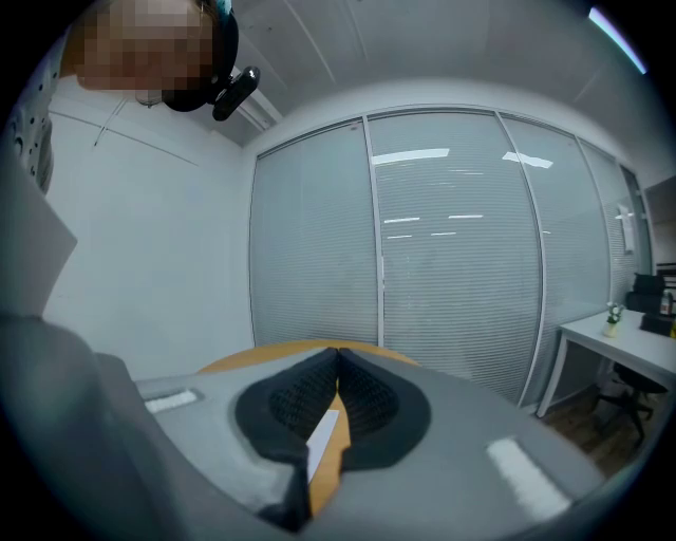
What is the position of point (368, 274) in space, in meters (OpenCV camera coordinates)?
(0.177, 0.018, 0.962)

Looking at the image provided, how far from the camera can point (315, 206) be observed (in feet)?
3.575

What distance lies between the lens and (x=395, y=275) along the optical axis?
90.7cm

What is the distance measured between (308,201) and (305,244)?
329 millimetres

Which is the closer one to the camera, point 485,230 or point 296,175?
point 485,230

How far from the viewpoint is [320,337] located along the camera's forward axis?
3.469ft

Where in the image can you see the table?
[280, 354]

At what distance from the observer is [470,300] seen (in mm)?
759

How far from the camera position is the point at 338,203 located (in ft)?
3.392

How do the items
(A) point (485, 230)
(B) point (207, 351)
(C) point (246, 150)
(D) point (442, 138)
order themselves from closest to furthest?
1. (A) point (485, 230)
2. (D) point (442, 138)
3. (B) point (207, 351)
4. (C) point (246, 150)

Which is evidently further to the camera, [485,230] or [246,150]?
[246,150]

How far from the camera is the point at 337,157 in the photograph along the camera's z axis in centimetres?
104.3

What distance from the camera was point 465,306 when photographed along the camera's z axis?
2.522ft

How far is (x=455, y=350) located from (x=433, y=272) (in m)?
0.501

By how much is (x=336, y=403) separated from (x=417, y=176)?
1.218m

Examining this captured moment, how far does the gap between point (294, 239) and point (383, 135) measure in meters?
1.022

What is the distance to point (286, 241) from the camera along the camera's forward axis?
1.160 m

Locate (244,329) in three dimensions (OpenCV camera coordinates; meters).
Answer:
(-0.862, 0.527, 1.275)
